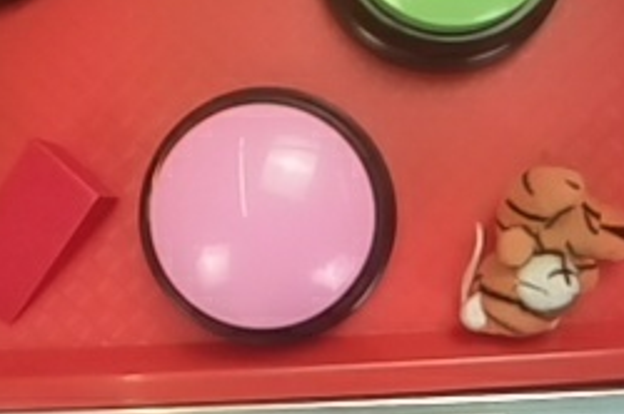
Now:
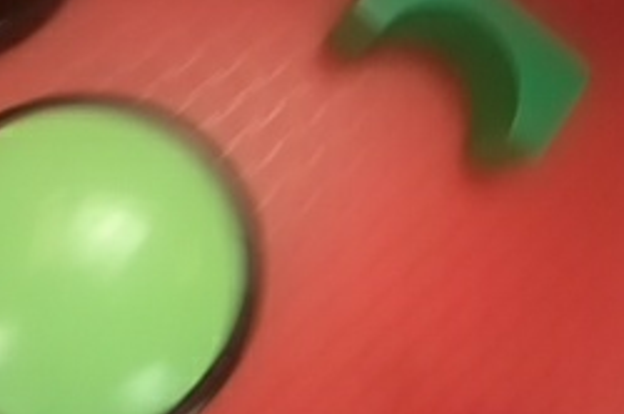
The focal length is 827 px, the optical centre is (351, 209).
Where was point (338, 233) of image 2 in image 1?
out of view
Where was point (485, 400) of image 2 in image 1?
out of view
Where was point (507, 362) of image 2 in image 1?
out of view
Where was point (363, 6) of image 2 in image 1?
out of view
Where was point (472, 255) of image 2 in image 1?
out of view
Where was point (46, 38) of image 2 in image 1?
out of view
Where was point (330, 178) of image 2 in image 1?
out of view
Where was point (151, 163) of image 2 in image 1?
out of view
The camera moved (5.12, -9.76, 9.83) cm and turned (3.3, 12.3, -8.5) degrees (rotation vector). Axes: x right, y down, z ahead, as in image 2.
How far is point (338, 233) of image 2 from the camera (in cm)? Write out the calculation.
Match in image 1: out of view, so can't triangulate
Estimated depth ≈ 24.6 cm
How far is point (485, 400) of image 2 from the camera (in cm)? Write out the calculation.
Match in image 1: out of view, so can't triangulate
Estimated depth ≈ 25.2 cm
